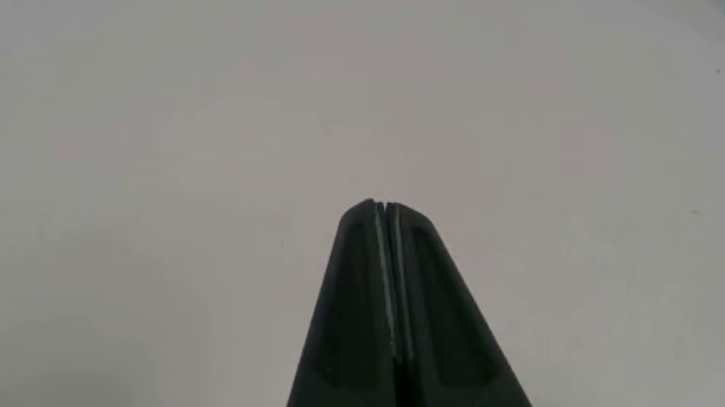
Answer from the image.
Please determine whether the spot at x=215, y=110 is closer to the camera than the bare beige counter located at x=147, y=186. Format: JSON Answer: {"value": false}
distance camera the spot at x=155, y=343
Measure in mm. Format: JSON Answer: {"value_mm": 336}
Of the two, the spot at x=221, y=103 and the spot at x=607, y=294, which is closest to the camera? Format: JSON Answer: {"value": "spot at x=607, y=294"}
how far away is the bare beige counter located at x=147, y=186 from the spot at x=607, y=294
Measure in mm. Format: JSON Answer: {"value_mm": 349}
